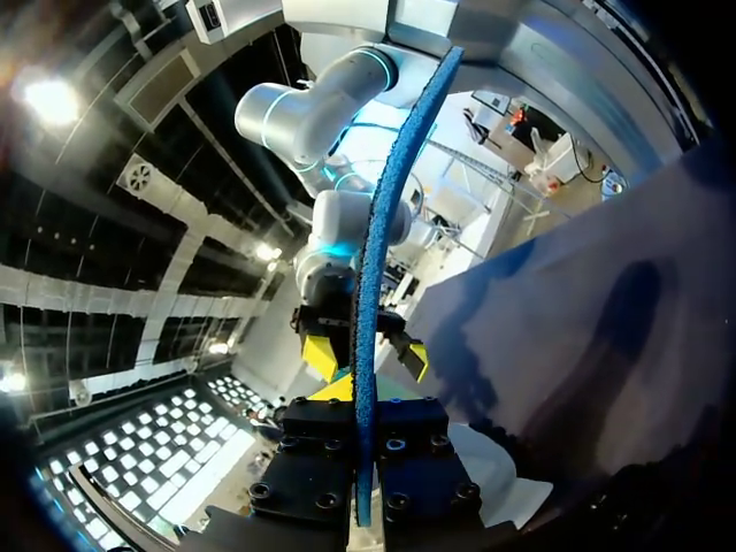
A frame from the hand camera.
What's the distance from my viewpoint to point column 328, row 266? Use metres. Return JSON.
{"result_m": 0.369}
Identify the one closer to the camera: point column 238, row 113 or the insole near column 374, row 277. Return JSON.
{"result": "insole near column 374, row 277"}
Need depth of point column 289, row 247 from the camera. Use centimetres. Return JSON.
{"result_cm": 705.3}
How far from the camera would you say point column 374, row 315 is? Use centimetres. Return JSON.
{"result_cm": 7.5}
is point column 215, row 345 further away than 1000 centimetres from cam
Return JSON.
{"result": false}
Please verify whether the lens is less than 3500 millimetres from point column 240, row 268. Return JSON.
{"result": false}
